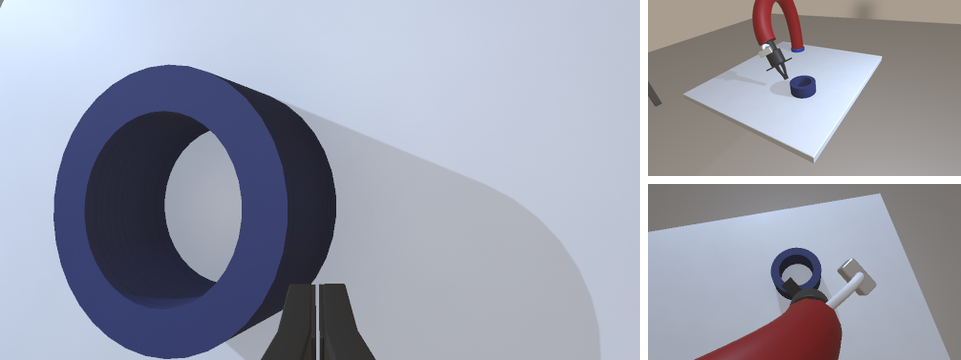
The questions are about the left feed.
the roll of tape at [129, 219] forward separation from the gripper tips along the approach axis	72 mm
